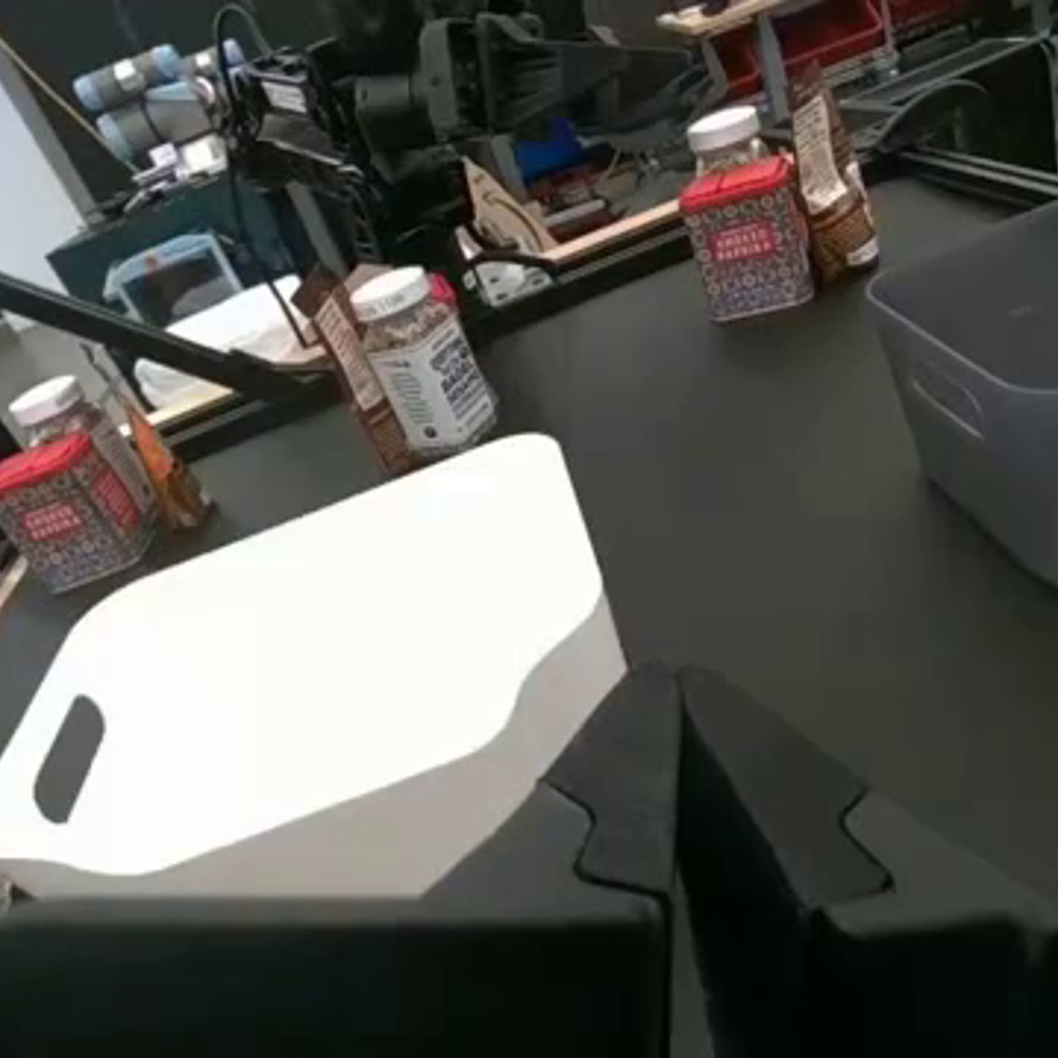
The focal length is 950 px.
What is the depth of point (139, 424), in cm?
59.7
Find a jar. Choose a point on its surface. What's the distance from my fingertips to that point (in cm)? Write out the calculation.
Where the fingertips would meet: at (682, 695), depth ~ 10.9 cm
Jar: at (418, 351), depth ~ 52.3 cm
Ahead = object depth - fingertip depth = 52.3 - 10.9 = 41.4 cm
Right of the fingertips ~ -10.5 cm
Down from the fingertips ~ -11.9 cm
Straight-line distance = sqrt(ahead**2 + right**2 + down**2) = sqrt(41.4**2 + (-10.5)**2 + (-11.9)**2) = 44.3 cm
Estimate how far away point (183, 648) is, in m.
0.357
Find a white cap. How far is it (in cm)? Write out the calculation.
Location: (398, 289)
Edge pixels: (353, 306), (427, 279)
Size in the image = sqrt((427 - 353)**2 + (306 - 279)**2) = 79 px
True size ~ 4.3 cm
Depth = focal length * true size / size in the image = 950 * 4.3 / 79 = 51.7 cm
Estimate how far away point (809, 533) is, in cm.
39.5
